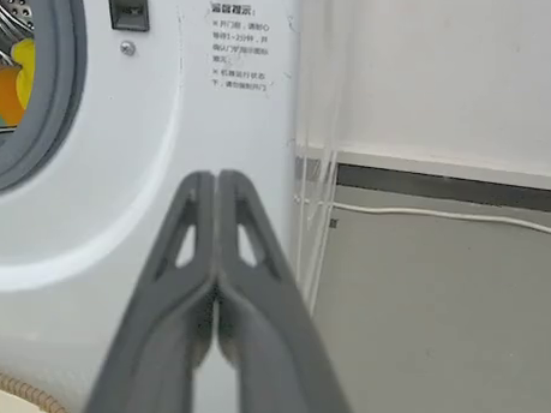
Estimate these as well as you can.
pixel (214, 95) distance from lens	31.2cm
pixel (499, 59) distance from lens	80.7cm
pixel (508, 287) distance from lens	82.2cm
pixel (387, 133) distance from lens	91.0cm
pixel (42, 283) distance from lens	44.2cm
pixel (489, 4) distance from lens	76.8cm
